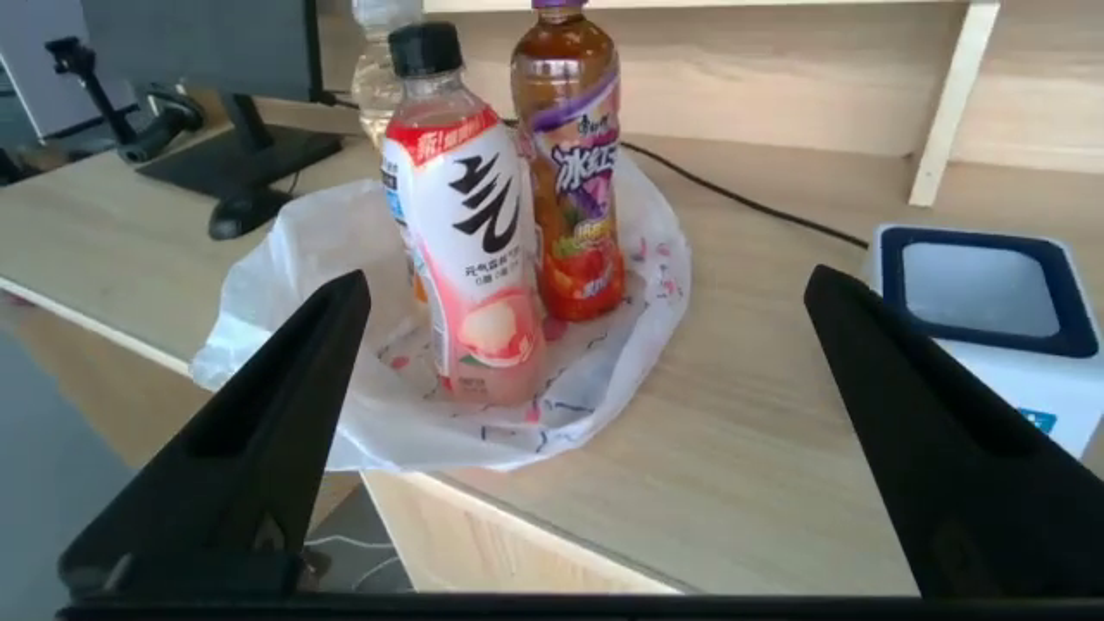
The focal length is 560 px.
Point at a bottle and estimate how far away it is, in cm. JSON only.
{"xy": [564, 71], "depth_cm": 29.6}
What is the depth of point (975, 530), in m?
0.075
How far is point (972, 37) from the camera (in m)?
0.394
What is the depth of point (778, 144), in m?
0.581
